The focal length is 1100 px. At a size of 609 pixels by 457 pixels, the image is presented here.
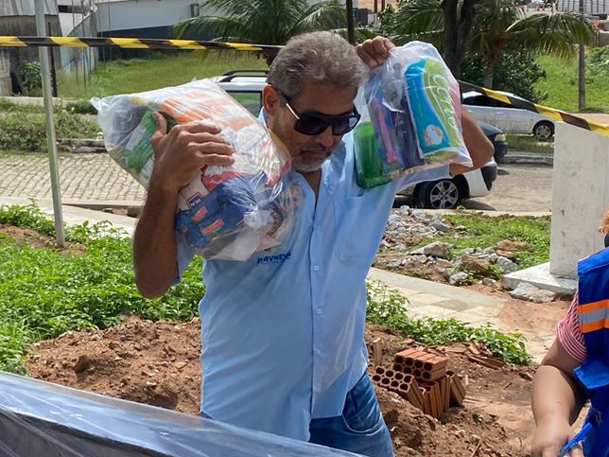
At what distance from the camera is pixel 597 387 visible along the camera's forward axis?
7.20ft

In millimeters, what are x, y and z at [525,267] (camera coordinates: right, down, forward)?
(1680, 306, 8911)

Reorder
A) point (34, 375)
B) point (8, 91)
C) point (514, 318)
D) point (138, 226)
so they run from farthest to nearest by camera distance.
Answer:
1. point (8, 91)
2. point (514, 318)
3. point (34, 375)
4. point (138, 226)

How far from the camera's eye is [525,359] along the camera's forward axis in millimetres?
6315

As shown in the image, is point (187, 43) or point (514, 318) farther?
point (514, 318)

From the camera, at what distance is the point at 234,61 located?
2839cm

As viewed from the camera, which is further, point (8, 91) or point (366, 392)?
point (8, 91)

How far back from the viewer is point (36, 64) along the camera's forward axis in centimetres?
2987

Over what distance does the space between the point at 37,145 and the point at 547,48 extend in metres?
10.5

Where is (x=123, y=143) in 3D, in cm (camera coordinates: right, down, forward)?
(-40, -19, 241)

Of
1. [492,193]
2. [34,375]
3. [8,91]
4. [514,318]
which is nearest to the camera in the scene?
[34,375]

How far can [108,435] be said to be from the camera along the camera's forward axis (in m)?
1.89

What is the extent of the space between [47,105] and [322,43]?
5.90m

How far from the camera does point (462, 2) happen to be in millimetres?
21999

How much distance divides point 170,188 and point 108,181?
1395 cm

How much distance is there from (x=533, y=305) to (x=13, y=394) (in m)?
6.14

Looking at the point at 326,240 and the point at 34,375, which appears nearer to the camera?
the point at 326,240

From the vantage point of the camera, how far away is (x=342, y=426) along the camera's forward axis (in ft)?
8.20

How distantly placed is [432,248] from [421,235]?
42.5 inches

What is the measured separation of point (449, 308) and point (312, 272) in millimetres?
5250

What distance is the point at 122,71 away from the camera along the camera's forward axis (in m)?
37.8

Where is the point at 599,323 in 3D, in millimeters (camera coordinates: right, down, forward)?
(551, 181, 2204)

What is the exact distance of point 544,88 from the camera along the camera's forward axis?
33151mm
